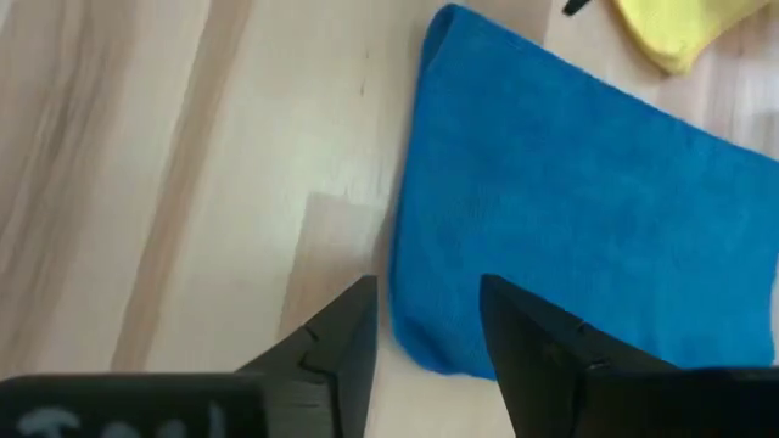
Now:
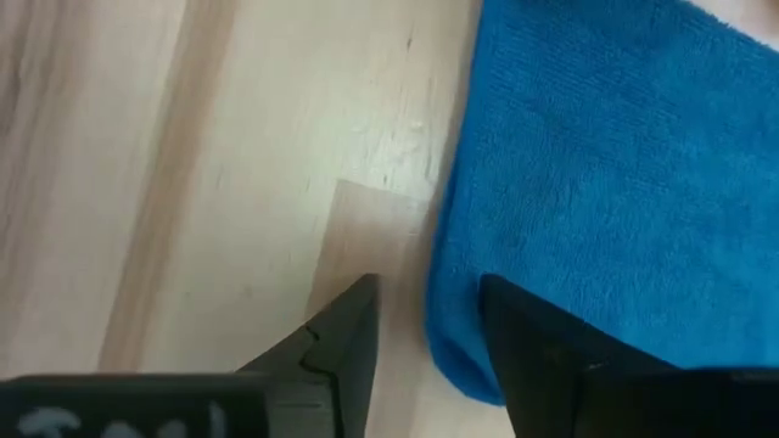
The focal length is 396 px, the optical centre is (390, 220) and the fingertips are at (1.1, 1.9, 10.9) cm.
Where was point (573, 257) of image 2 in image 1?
[501, 253]
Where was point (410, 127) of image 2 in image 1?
[365, 153]
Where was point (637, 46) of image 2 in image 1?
[539, 94]
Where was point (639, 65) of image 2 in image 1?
[542, 107]
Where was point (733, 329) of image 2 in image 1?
[628, 310]
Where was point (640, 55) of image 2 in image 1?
[542, 100]
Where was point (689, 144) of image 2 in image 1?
[583, 165]
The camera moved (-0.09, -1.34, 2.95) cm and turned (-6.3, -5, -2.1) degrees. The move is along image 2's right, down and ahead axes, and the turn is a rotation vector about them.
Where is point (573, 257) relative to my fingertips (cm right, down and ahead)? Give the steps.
In image 1: (501, 253)
Lens distortion: small
Without the rotation = (501, 253) rotated by (6.3, 5, 2.1) degrees = (538, 214)
Parallax in y = 214 - 257 = -43 px
Pixels from centre = 214 - 220 = -6 px
Depth = (focal length * move down - pixels from centre * move ahead) / parallax = (396 * (-1.34) - (-6) * 2.95) / (-43) = (-530.64 - (-17.7)) / (-43) = -512.94 / (-43) = 11.9 cm
Right of the camera = (x - centre x) * depth / focal length = (573 - 390) * 11.9 / 396 = 5.5 cm
Down from the camera = (y - centre y) * depth / focal length = (257 - 220) * 11.9 / 396 = 1.1 cm
From the fingertips = (right, down, depth) - fingertips = (5.5, 1.1, 11.9) - (1.1, 1.9, 10.9) = (4.4, -0.8, 1.0) cm
Between the fingers? maybe
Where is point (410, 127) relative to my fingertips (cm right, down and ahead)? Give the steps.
In image 1: (365, 153)
Lens distortion: small
Without the rotation = (365, 153) rotated by (6.3, 5, 2.1) degrees = (403, 107)
Parallax in y = 107 - 127 = -20 px
Pixels from centre = 107 - 220 = -113 px
Depth = (focal length * move down - pixels from centre * move ahead) / parallax = (396 * (-1.34) - (-113) * 2.95) / (-20) = (-530.64 - (-333.35)) / (-20) = -197.29 / (-20) = 9.9 cm
Right of the camera = (x - centre x) * depth / focal length = (410 - 390) * 9.9 / 396 = 0.5 cm
Down from the camera = (y - centre y) * depth / focal length = (127 - 220) * 9.9 / 396 = -2.3 cm
From the fingertips = (right, down, depth) - fingertips = (0.5, -2.3, 9.9) - (1.1, 1.9, 10.9) = (-0.6, -4.2, -1.0) cm
Between the fingers? no
